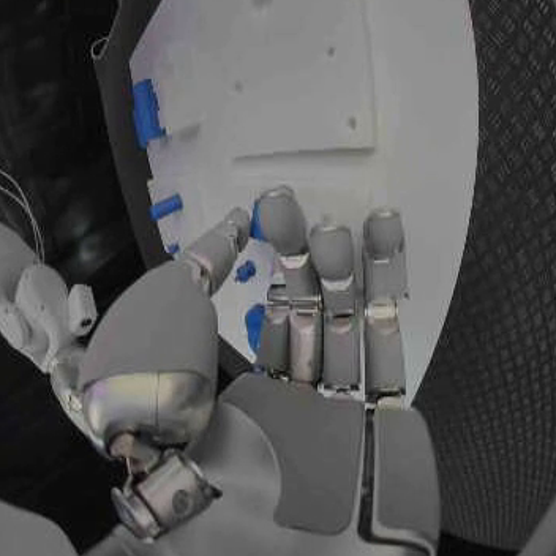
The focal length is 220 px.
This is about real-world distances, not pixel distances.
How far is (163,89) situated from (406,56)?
0.716 feet

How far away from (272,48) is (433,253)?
130 mm

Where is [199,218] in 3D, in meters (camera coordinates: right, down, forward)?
(-0.087, -0.053, 0.226)

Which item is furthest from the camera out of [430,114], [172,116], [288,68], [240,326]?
[240,326]

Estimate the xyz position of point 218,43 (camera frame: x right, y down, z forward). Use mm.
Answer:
(-40, -139, 117)

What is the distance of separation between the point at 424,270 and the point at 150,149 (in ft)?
1.139

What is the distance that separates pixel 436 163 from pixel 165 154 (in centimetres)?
28.7

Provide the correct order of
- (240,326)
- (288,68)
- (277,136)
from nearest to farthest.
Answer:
(288,68) < (277,136) < (240,326)

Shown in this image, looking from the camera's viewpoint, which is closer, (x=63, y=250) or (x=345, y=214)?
(x=345, y=214)

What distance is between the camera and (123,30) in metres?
0.208

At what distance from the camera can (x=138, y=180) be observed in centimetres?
36.0

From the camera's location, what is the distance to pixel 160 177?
0.871 feet

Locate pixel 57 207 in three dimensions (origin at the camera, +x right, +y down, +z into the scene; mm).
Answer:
(-613, -145, 387)

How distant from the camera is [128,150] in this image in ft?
1.128

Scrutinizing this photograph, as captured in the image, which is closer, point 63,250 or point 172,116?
point 172,116

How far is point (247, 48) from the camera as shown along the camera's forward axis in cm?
10.7

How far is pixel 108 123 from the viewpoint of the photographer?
15.75 inches

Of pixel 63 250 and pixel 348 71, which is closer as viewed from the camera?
pixel 348 71

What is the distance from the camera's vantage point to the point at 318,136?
10.8cm

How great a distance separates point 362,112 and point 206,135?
14.3cm

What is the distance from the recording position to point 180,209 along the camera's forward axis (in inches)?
9.37

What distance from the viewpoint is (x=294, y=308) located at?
113 mm

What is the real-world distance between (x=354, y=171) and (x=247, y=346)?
0.757ft
